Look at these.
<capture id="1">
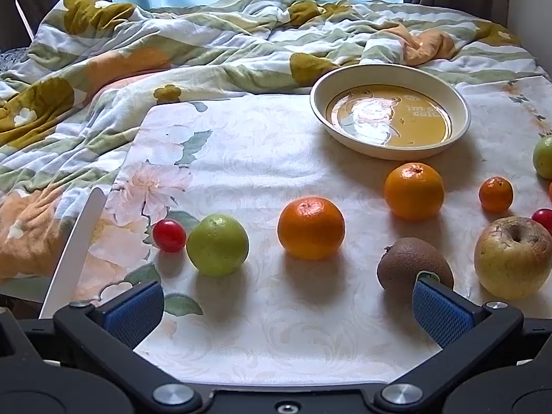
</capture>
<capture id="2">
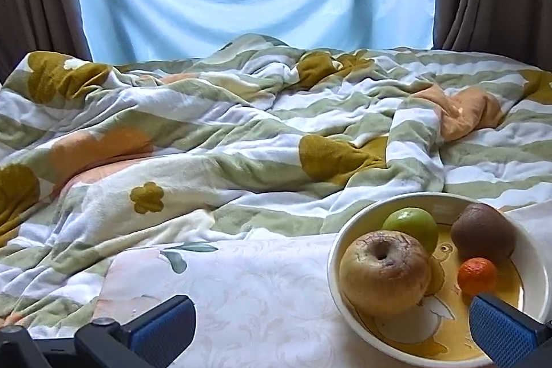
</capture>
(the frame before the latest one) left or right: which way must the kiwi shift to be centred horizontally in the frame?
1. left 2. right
1. left
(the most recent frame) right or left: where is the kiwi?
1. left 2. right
2. right
